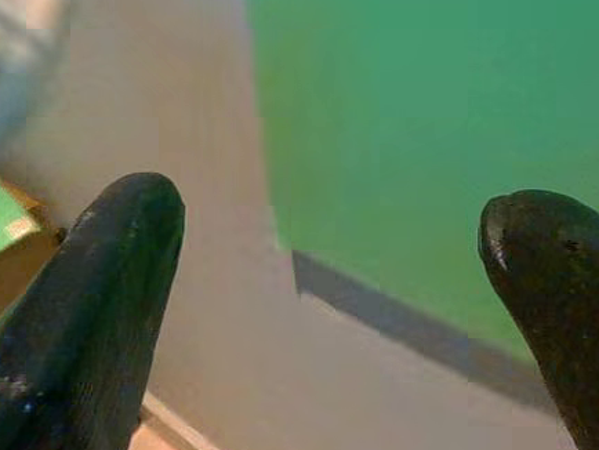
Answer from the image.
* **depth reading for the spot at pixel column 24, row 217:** 65.2 cm
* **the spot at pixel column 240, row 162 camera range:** 35.6 cm
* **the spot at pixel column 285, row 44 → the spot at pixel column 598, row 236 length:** 21.4 cm
